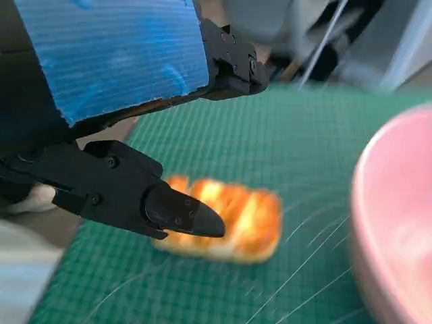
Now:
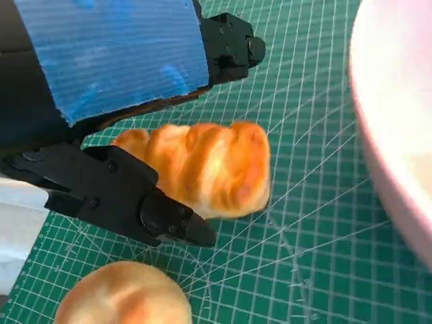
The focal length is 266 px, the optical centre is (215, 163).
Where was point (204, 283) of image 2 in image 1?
out of view
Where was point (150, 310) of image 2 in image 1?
out of view
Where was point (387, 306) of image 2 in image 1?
out of view
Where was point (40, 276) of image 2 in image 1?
out of view
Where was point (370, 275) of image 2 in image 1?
out of view
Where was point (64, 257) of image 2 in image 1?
out of view
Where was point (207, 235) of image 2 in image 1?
on the gripper
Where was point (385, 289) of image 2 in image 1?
out of view
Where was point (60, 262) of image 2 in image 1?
out of view
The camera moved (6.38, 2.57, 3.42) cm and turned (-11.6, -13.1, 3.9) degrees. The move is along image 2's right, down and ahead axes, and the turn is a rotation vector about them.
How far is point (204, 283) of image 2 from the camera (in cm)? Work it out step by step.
Same point in image 1: out of view, so can't triangulate
Depth by eye ≈ 16.1 cm
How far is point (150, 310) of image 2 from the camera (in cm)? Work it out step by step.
Same point in image 1: out of view, so can't triangulate
Depth by eye ≈ 12.2 cm
